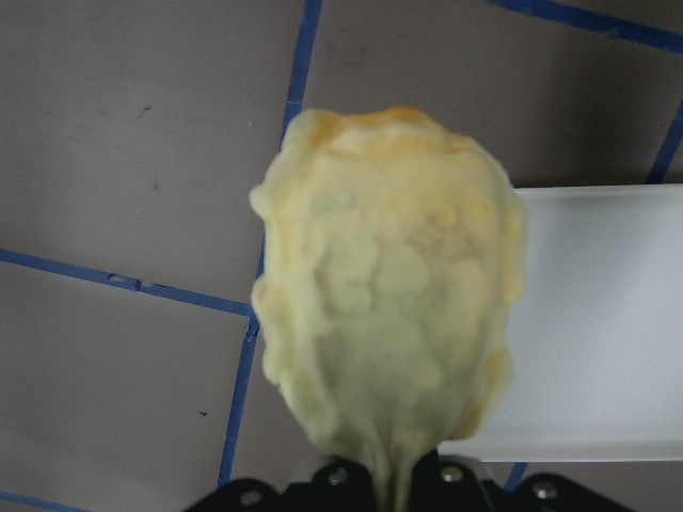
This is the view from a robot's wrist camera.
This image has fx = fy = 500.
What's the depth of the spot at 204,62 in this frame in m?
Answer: 0.307
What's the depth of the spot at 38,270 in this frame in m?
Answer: 0.364
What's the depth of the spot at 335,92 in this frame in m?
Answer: 0.309
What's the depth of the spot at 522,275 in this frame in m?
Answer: 0.128
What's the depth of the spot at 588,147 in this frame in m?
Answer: 0.313
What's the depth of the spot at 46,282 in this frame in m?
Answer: 0.367
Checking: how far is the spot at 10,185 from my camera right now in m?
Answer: 0.342
